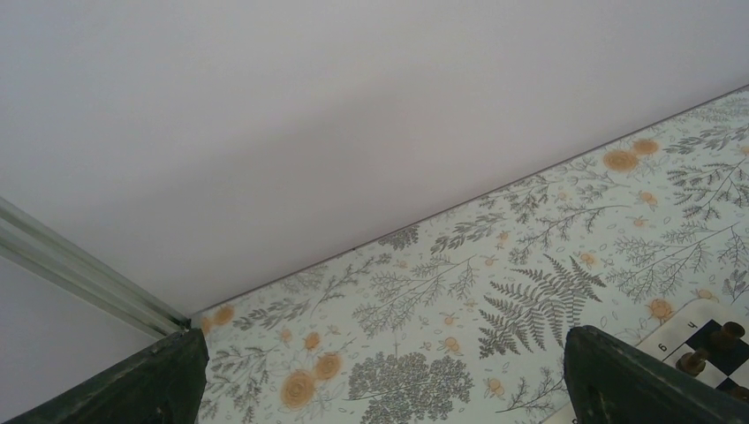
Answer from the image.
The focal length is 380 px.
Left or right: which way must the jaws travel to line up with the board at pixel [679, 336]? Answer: right
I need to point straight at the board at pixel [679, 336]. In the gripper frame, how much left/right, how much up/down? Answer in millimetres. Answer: 282 millimetres right and 186 millimetres down
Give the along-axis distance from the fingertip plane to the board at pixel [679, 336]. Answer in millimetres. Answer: 206 millimetres
